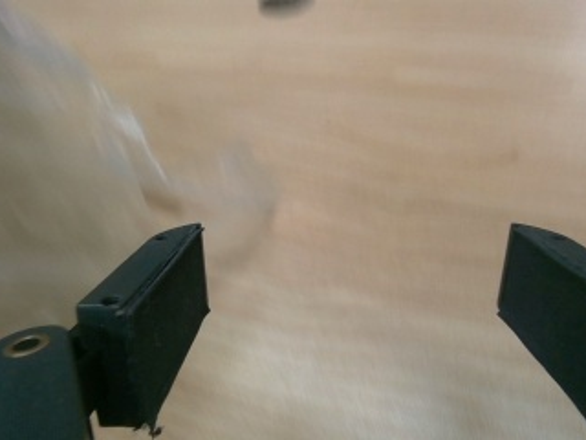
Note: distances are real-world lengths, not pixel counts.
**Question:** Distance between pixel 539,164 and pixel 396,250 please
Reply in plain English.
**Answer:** The distance is about 8.3 centimetres.

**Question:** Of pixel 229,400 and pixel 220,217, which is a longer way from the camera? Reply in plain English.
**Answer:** Pixel 220,217 is further.

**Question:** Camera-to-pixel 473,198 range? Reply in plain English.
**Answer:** Around 17.4 centimetres.

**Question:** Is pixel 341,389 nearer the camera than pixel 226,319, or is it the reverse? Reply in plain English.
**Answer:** The nearer one is pixel 341,389.

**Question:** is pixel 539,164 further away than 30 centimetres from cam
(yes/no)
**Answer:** No.

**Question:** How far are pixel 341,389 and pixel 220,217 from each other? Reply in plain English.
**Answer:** Approximately 9.8 centimetres.

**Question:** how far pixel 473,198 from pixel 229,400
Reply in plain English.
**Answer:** It comes to 13.1 centimetres.

